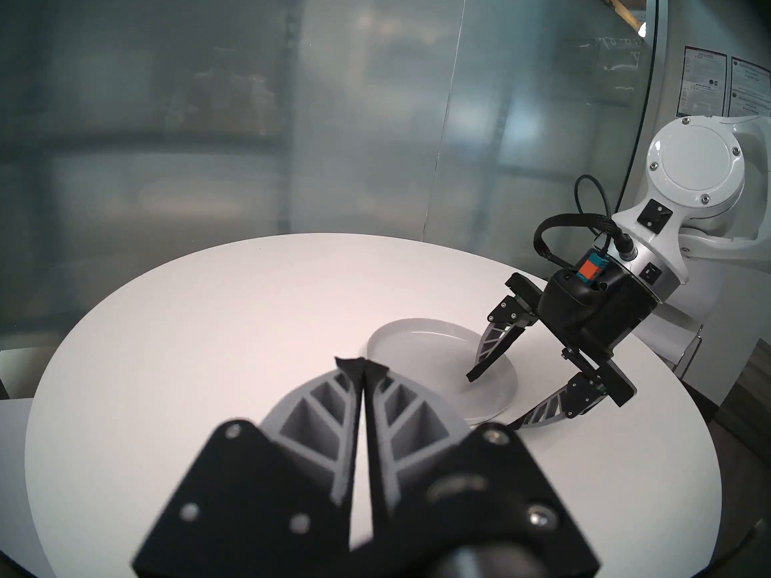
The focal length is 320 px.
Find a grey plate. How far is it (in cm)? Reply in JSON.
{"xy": [431, 351], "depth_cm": 43.1}
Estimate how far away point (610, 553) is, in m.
0.199
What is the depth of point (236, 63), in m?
0.679
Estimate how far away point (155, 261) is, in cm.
79.1
